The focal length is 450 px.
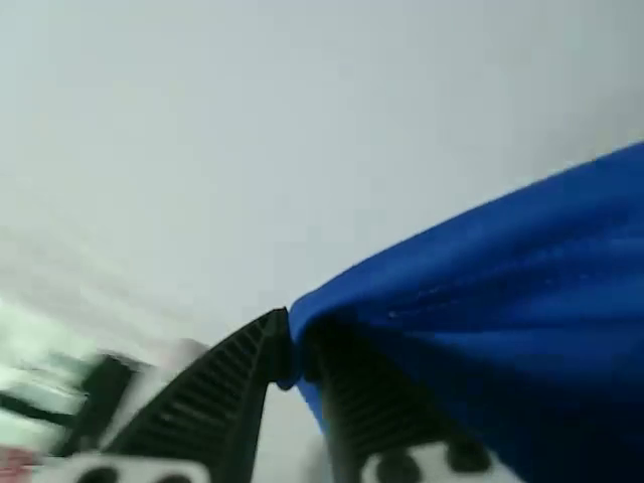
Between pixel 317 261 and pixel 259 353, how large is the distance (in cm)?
41.1

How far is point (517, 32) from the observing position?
400 mm

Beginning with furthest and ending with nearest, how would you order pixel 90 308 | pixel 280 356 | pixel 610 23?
pixel 90 308 → pixel 610 23 → pixel 280 356

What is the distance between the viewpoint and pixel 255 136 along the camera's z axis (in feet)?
1.442

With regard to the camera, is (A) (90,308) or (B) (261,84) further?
(A) (90,308)

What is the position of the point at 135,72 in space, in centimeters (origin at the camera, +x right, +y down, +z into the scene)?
(-16.3, -14.9, 40.1)

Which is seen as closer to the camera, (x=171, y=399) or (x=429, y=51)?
(x=171, y=399)

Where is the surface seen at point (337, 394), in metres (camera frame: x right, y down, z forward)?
(0.004, 0.034, 0.101)

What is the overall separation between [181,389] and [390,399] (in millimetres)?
44

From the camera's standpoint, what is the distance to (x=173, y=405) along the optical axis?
0.300ft

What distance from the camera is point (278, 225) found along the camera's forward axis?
0.500 metres

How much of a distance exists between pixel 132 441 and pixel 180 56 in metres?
0.381

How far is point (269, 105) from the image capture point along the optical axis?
422 mm

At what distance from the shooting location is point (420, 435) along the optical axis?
8.5 cm

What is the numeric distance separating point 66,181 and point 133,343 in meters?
0.236

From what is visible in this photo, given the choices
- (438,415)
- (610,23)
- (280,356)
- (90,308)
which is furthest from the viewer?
(90,308)

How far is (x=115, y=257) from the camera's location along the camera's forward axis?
20.20 inches

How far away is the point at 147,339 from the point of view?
59.0 cm

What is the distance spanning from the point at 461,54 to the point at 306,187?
7.57 inches

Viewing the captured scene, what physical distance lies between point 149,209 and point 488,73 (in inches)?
14.17

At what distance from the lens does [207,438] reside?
0.276 feet

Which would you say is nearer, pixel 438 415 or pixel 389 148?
pixel 438 415

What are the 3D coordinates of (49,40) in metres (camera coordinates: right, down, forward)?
(-0.226, -0.169, 0.380)
